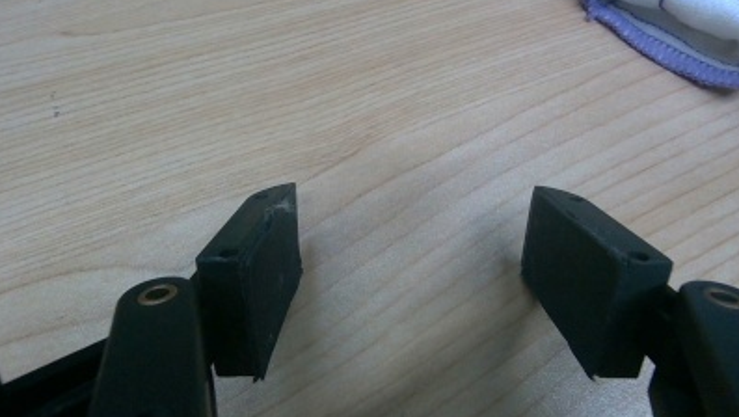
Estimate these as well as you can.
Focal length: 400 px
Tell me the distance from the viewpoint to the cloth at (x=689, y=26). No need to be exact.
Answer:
approximately 13 cm
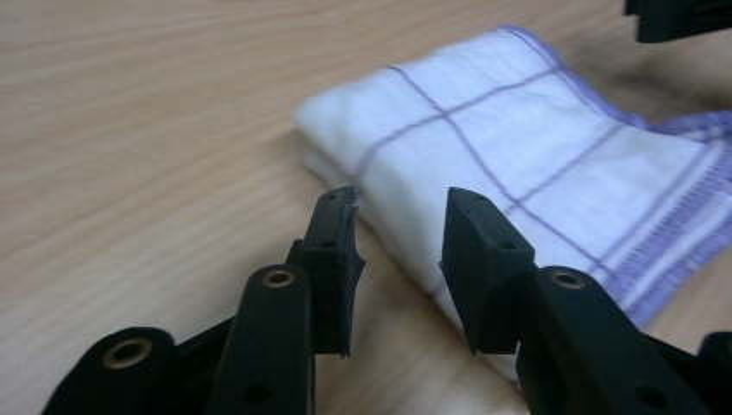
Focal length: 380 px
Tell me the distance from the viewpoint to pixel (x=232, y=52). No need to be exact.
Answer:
approximately 18 cm
